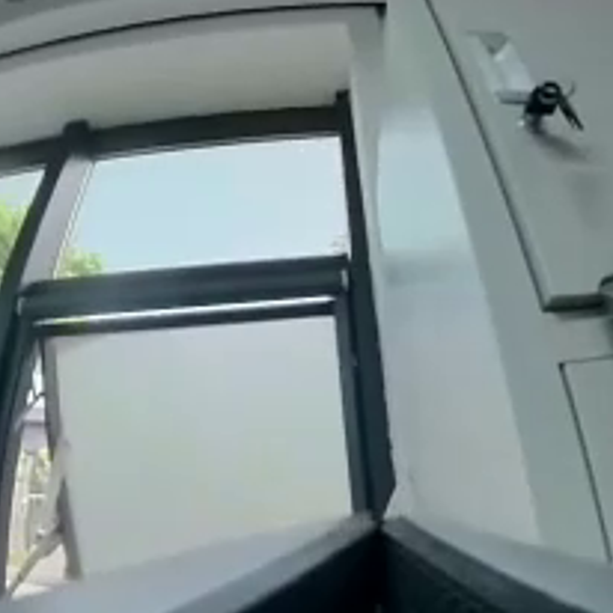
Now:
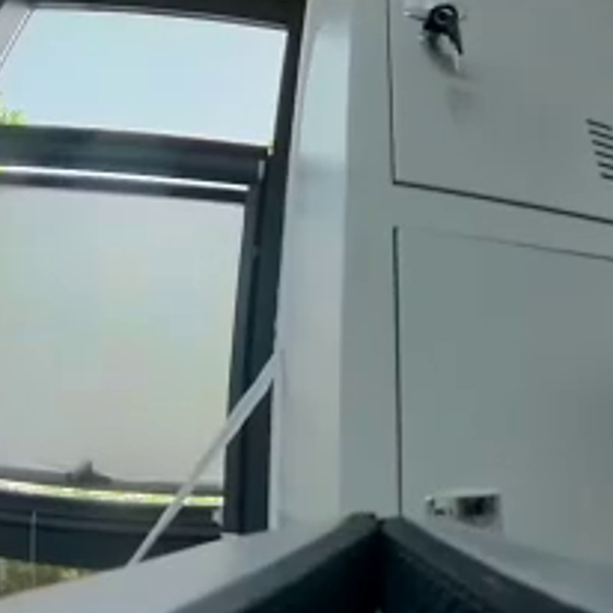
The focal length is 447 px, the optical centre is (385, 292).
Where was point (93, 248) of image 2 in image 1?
[191, 383]
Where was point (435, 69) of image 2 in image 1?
[547, 154]
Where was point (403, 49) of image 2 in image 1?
[505, 136]
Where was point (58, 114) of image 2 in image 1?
[135, 257]
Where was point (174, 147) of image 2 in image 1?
[251, 271]
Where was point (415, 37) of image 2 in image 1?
[515, 122]
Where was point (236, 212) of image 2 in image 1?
[326, 325]
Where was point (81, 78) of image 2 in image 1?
[152, 219]
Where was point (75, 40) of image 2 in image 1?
[140, 183]
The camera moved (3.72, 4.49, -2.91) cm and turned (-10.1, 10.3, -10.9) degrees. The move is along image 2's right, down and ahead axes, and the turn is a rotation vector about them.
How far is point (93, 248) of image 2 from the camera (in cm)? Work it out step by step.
Same point in image 1: (191, 383)
Lens distortion: too large to triangulate
Depth by eye ~ 96.7 cm
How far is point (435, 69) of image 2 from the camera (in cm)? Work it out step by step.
Same point in image 1: (547, 154)
Lens distortion: too large to triangulate
Depth by eye ~ 31.2 cm
